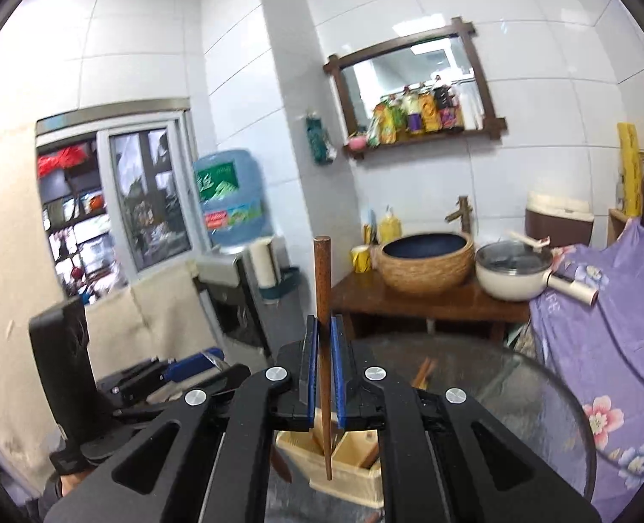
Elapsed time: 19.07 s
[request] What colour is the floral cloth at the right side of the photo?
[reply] The floral cloth is purple.
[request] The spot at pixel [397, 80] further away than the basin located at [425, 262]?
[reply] yes
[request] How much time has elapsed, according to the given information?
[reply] The elapsed time is 19.07 s.
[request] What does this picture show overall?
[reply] A black gripper holds a wooden chopstick-like stick above a glass table in a white-tiled room with a washbasin, a cooking pot and a water dispenser.
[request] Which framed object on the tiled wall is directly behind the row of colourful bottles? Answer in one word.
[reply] Mirror
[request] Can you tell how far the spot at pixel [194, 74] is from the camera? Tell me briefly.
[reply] About 1015 millimetres.
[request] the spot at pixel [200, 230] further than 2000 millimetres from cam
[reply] no
